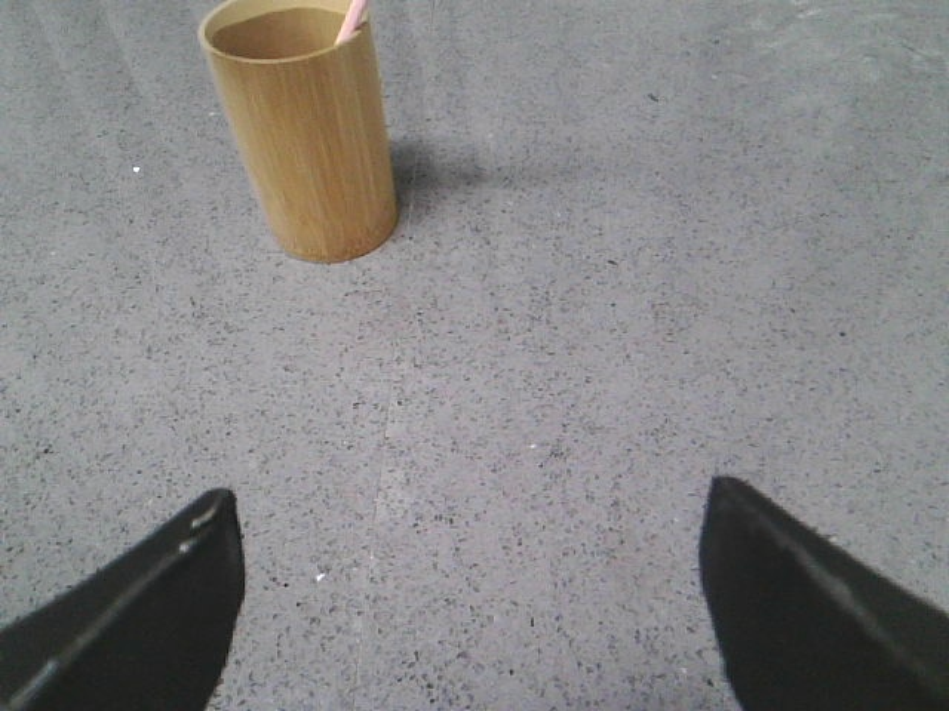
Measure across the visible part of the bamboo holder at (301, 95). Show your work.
Physical size ≈ 7.8 cm
Edge pixels: (239, 147), (380, 98)
Size in the image = √((380 - 239)² + (147 - 98)²) = 149 px
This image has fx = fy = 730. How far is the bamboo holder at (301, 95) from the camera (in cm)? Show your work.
Distance from the camera = focal length × physical size / size in the image = 730 × 7.8 / 149 = 38.2 cm
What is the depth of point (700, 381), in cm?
36.9
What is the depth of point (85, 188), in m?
0.493
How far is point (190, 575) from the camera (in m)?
0.093
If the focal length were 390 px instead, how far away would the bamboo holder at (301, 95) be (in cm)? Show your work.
Distance from the camera = focal length × physical size / size in the image = 390 × 7.8 / 149 = 20.4 cm
